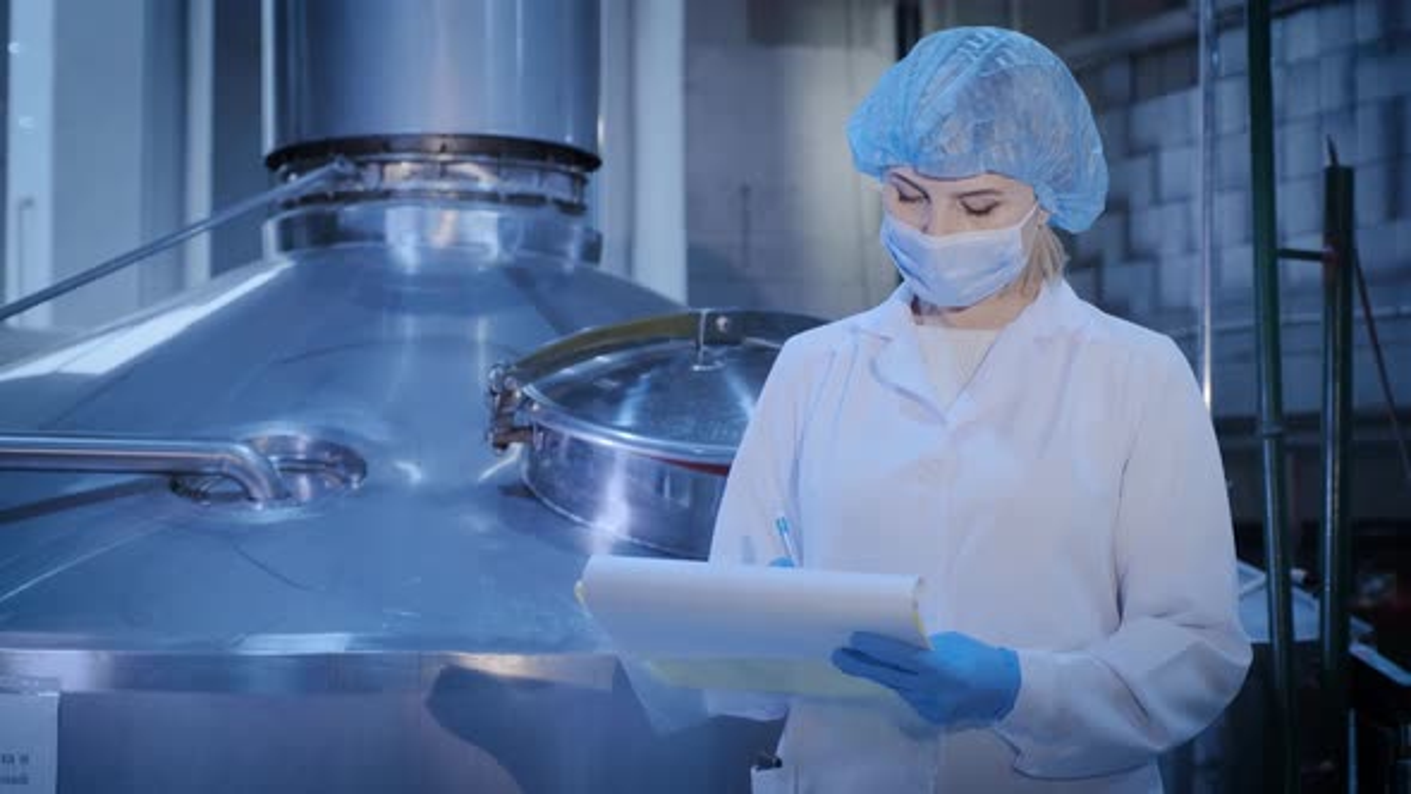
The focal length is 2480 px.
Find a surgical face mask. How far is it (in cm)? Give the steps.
Position in the image: (957, 261)
Edge pixels: (893, 259), (1027, 261)
Size in pixels = sqrt((1027 - 893)^2 + (261 - 259)^2) = 134 px
True size ≈ 13.5 cm
Depth = focal length * true size / size in pixels = 2480 * 13.5 / 134 = 249.9 cm
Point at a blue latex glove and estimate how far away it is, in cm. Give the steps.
Position in the image: (938, 675)
Edge pixels: (833, 654), (1017, 692)
Size in pixels = sqrt((1017 - 833)^2 + (692 - 654)^2) = 188 px
True size ≈ 17.5 cm
Depth = focal length * true size / size in pixels = 2480 * 17.5 / 188 = 230.9 cm
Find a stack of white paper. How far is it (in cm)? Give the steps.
Position in the image: (747, 620)
Edge pixels: (589, 611), (924, 632)
Size in pixels = sqrt((924 - 589)^2 + (632 - 611)^2) = 336 px
True size ≈ 30.9 cm
Depth = focal length * true size / size in pixels = 2480 * 30.9 / 336 = 228.1 cm
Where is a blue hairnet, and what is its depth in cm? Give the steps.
Position in the image: (986, 120)
Edge pixels: (874, 89), (1101, 154)
Size in pixels = sqrt((1101 - 874)^2 + (154 - 89)^2) = 236 px
True size ≈ 24.1 cm
Depth = focal length * true size / size in pixels = 2480 * 24.1 / 236 = 253.3 cm
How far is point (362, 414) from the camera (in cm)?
340.6
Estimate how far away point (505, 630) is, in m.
2.961
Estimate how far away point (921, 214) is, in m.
2.525
